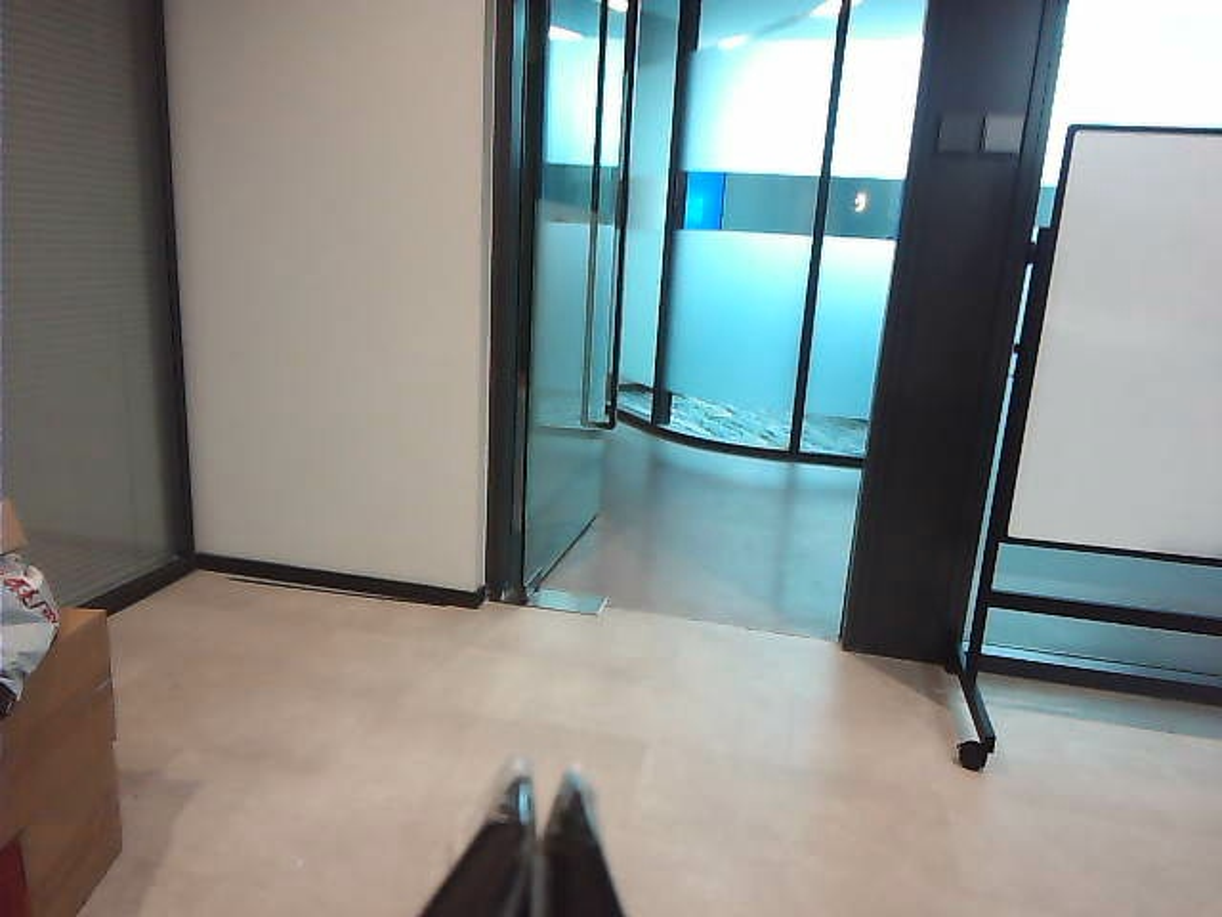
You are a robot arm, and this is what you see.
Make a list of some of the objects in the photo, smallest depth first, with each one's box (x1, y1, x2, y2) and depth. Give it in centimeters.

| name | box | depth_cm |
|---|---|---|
| white plastic bag | [0, 554, 59, 716] | 122.5 |
| brown cardboard box | [0, 499, 27, 554] | 127.5 |
| brown cardboard box | [0, 609, 120, 917] | 130.0 |
| whiteboard on black stand | [1008, 128, 1222, 562] | 193.9 |
| glass door | [523, 0, 636, 588] | 287.7 |
| glass door | [664, 0, 840, 449] | 394.0 |

